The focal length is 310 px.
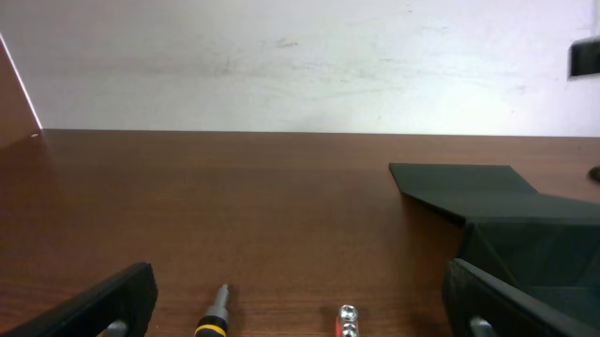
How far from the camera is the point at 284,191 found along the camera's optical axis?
451mm

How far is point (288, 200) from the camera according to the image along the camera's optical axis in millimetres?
432

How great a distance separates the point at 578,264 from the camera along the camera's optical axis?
0.924ft

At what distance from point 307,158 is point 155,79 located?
339 mm

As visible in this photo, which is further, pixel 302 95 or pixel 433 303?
pixel 302 95

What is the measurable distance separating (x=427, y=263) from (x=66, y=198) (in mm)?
486

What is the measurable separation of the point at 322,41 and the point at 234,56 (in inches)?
6.46

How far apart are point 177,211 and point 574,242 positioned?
433 millimetres

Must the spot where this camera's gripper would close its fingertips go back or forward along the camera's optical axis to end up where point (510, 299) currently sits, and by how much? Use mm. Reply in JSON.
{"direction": "back", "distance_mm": 28}

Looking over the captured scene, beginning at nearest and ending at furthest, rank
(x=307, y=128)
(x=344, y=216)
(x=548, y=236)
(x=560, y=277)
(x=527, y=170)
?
1. (x=548, y=236)
2. (x=560, y=277)
3. (x=344, y=216)
4. (x=527, y=170)
5. (x=307, y=128)

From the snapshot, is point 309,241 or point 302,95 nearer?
point 309,241

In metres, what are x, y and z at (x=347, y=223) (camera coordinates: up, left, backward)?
(-0.069, -0.059, -0.391)

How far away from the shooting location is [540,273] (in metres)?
0.288

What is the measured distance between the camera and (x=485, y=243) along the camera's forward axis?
248 mm

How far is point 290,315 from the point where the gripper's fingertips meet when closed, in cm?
20.7

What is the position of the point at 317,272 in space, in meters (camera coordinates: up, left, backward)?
(-0.109, -0.017, -0.320)

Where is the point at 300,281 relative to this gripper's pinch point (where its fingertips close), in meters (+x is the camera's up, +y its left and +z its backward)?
(-0.080, 0.000, -0.214)

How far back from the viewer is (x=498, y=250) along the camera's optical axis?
0.892 ft

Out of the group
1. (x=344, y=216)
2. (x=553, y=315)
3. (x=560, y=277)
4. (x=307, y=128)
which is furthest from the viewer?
(x=307, y=128)

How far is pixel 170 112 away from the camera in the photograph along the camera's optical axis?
62.2 cm

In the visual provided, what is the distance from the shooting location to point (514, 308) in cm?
6.5

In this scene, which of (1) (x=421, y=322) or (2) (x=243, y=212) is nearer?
(1) (x=421, y=322)

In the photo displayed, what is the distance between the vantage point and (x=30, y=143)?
1.902 ft

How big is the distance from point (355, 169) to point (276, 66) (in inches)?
9.80

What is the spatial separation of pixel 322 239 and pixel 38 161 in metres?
0.515

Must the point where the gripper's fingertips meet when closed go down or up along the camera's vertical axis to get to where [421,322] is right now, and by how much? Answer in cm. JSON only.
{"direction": "down", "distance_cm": 10.5}

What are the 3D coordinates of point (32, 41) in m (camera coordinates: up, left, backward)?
(0.237, 0.498, -0.558)
